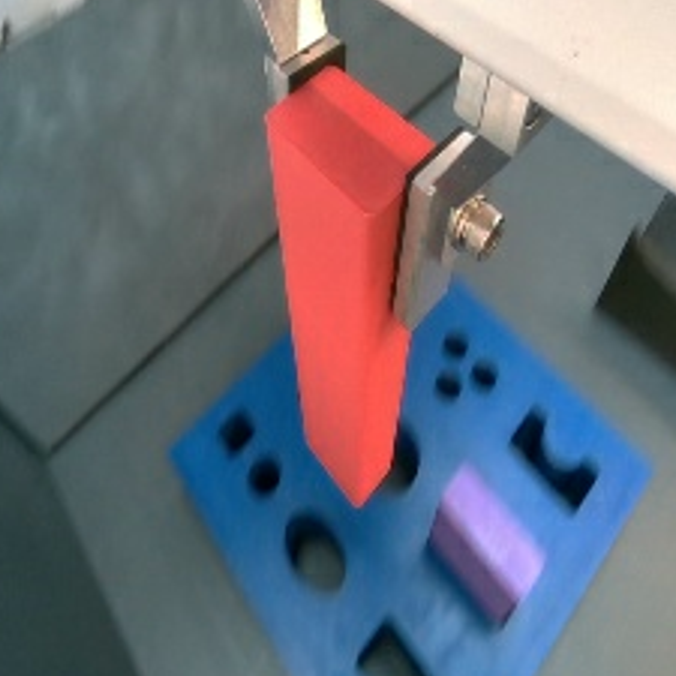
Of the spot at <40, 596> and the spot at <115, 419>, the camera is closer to the spot at <40, 596>.
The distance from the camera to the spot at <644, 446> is thirty-six centimetres.
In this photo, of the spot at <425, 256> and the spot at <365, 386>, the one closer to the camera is the spot at <425, 256>.
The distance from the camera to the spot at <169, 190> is forty-one centimetres.
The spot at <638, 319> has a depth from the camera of thirty-nine centimetres.
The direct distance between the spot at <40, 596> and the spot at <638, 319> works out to forty-six centimetres.
